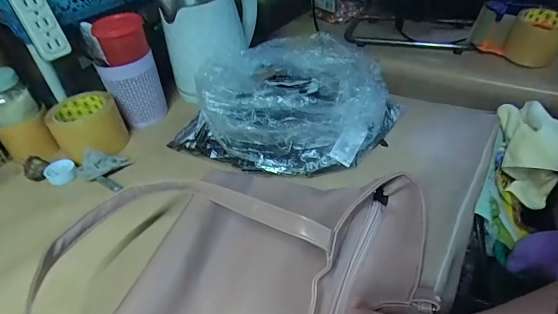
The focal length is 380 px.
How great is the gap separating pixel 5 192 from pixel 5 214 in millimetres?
53

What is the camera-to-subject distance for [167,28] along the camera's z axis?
0.651 m

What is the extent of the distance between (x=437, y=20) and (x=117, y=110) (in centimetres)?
71.9

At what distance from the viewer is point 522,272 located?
1.675 ft

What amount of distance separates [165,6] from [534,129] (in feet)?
1.920

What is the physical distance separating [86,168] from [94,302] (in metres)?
0.218

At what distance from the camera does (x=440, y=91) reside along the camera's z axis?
2.584 ft

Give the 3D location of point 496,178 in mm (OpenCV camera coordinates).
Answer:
(325, 32, 573)

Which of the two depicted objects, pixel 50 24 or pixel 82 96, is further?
pixel 82 96

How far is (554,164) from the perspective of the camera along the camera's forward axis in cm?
51.8

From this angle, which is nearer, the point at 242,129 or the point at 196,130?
the point at 242,129

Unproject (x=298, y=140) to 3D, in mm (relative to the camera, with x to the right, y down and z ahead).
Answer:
(26, -23, 515)

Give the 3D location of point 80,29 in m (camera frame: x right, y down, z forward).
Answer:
(-0.308, -0.198, 0.593)

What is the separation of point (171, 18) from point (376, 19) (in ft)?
1.805

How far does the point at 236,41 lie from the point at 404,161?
1.136ft

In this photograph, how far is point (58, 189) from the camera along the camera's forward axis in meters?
0.560

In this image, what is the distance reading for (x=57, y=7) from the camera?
0.594 m

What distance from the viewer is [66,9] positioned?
60.5 centimetres

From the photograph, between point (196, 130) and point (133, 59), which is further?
point (133, 59)

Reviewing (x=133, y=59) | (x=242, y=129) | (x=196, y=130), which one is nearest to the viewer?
(x=242, y=129)

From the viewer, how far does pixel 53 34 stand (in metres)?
0.562

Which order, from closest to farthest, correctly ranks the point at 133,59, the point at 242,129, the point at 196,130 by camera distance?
the point at 242,129 → the point at 196,130 → the point at 133,59

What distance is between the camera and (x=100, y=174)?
559 mm
